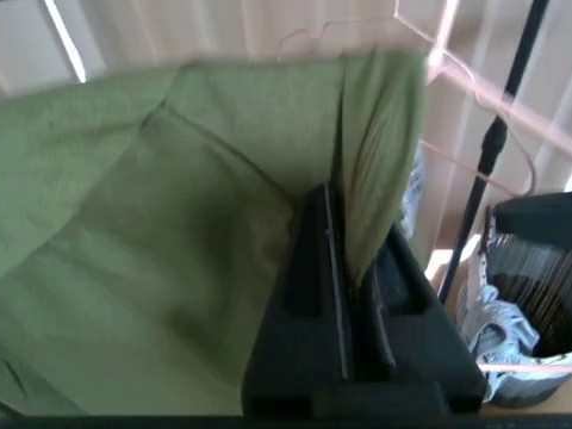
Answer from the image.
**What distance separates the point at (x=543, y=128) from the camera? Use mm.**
Depth: 1008 mm.

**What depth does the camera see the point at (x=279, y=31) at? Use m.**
0.628 m from the camera.

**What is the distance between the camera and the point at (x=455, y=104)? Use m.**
Close to 0.864 m.

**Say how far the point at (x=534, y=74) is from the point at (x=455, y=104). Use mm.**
roughly 233 mm

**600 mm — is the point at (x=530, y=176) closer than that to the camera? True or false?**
False

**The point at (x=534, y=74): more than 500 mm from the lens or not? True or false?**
True

